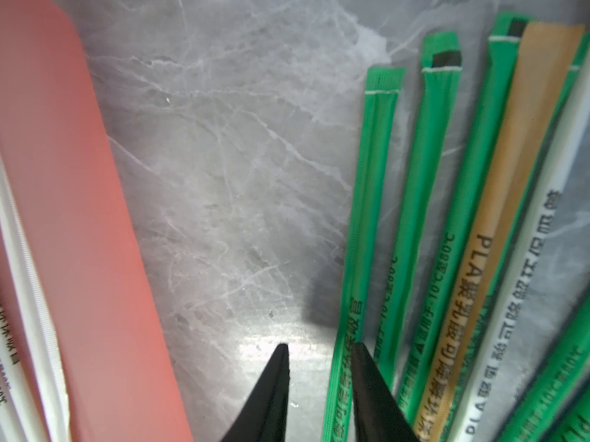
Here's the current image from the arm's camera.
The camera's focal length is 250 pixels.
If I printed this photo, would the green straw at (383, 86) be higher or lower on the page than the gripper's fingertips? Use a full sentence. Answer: The green straw at (383, 86) is higher in the photo.
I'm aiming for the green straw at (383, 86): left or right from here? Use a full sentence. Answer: In the photo, the green straw at (383, 86) is found to the right of the gripper.
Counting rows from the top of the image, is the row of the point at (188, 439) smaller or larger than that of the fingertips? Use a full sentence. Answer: The row number is larger for the point at (188, 439).
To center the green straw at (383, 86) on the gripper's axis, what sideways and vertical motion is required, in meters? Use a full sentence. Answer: The alignment correction needed for the green straw at (383, 86) in the tool frame is 0.022 meters to the right and 0.087 meters up.
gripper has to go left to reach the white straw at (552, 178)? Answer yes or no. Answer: No.
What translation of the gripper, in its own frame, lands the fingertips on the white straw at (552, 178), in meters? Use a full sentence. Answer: The TCP reaches the white straw at (552, 178) after a tool-frame translation of 0.080 meters to the right, 0.060 meters up and 0.021 meters forward.
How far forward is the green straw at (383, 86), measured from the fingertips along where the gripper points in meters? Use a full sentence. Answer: The fingertips would draw even with the green straw at (383, 86) after a forward move of 0.040 meters.
